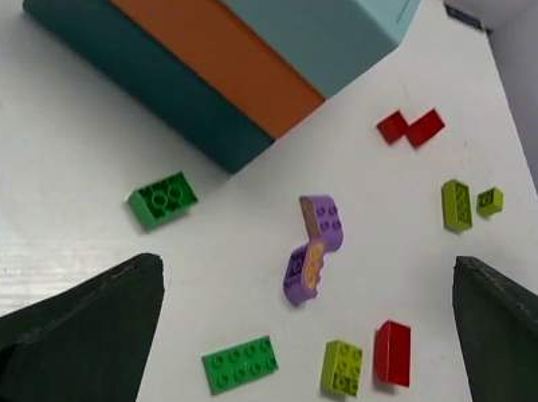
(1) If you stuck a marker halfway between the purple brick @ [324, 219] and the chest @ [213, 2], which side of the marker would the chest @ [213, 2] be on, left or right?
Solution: left
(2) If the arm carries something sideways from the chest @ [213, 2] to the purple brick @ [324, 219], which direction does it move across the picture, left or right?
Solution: right
